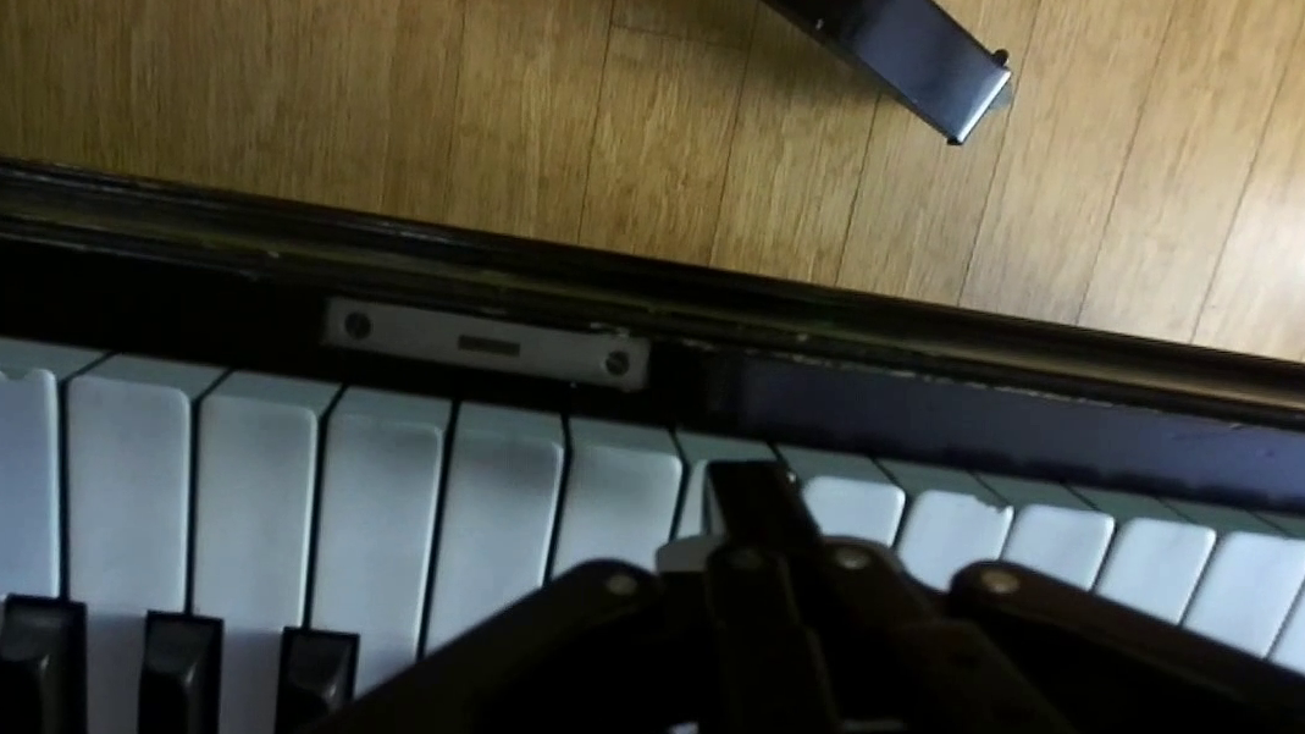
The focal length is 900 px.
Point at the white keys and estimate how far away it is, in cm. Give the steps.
Pixel: (491, 494)
Opposite edges: (441, 525), (550, 544)
Span in pixels = sqrt((550 - 441)^2 + (544 - 525)^2) = 111 px
Physical span ≈ 2.3 cm
Distance = focal length * physical span / span in pixels = 900 * 2.3 / 111 = 18.6 cm
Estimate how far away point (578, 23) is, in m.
0.834
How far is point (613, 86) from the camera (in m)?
0.852
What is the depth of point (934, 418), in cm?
20.2
